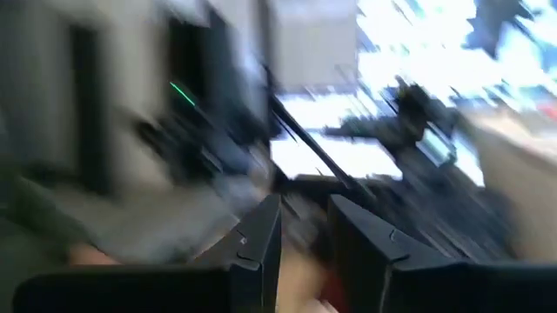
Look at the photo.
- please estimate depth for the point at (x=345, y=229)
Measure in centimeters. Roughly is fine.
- Approximately 9 centimeters.
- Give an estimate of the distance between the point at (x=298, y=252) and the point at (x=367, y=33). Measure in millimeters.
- Approximately 1279 millimeters.
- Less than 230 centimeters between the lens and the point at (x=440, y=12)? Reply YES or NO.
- YES.
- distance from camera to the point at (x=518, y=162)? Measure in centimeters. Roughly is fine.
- Approximately 38 centimeters.
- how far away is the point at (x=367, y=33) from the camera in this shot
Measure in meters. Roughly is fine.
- Approximately 1.41 meters.
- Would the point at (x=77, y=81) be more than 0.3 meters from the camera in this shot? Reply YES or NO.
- YES.
